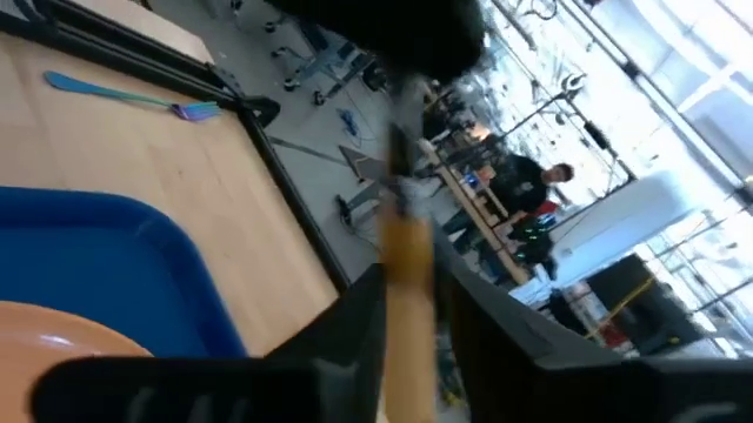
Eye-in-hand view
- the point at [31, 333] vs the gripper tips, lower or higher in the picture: lower
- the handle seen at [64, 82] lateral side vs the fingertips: left
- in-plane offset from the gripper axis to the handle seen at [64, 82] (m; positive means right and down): (-0.309, -0.047)
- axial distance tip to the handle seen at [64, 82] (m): 0.281
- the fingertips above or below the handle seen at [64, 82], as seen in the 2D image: below
